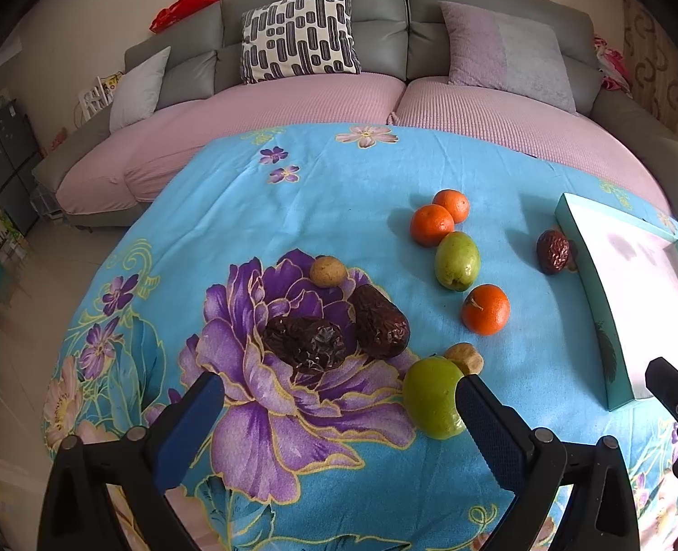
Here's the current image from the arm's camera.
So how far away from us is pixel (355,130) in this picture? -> approximately 38.0cm
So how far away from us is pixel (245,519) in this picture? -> approximately 11.1cm
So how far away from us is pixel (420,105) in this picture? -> approximately 48.2cm
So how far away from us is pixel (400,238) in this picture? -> approximately 24.2cm
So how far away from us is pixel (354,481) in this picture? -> approximately 12.8cm
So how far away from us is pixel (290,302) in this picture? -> approximately 20.7cm
